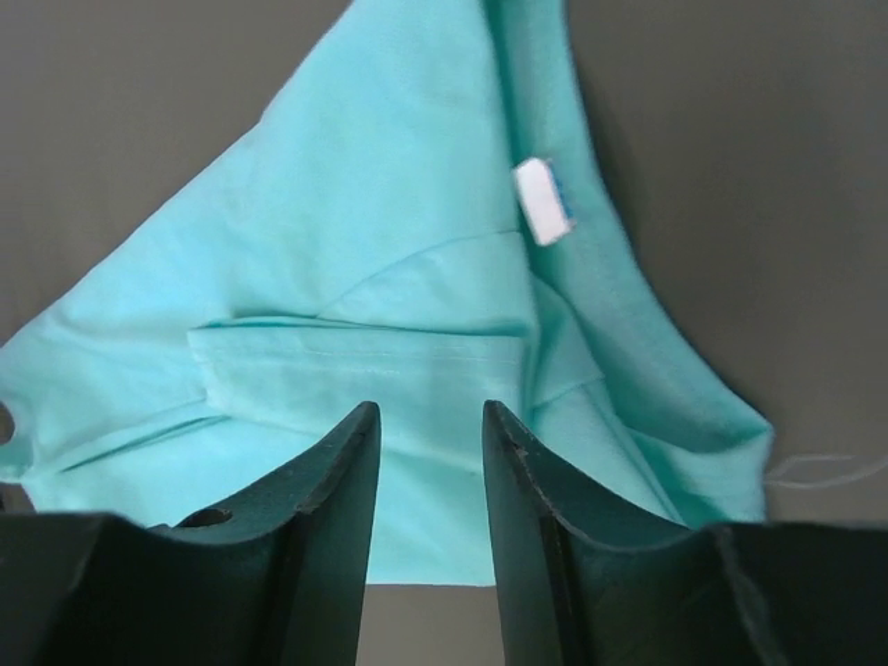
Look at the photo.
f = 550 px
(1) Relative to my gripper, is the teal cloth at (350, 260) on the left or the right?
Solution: left
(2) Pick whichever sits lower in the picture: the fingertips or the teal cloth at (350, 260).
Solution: the fingertips
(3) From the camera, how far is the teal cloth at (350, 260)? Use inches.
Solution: 8.8
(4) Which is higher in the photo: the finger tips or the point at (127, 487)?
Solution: the finger tips
